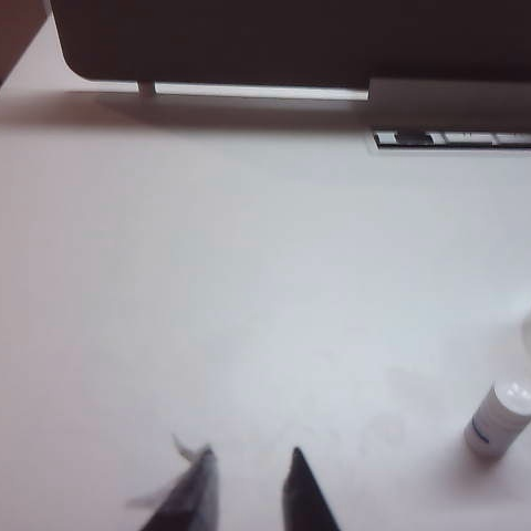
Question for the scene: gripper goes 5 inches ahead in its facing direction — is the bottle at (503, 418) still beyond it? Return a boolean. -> True
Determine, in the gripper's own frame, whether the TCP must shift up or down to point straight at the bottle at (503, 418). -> Move the gripper down.
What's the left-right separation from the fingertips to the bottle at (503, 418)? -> About 141 millimetres right.
